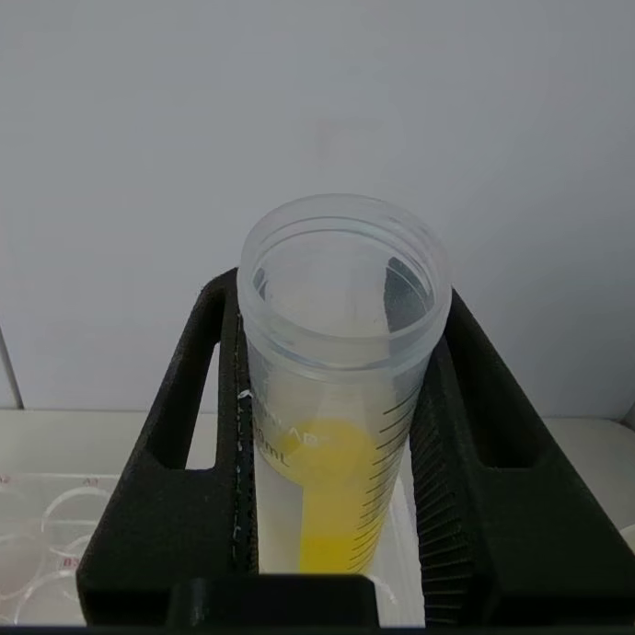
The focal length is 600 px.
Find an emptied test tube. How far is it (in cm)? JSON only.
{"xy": [317, 412], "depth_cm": 9.9}
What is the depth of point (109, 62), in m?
0.248
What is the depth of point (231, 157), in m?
0.277
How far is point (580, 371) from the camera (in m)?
0.376
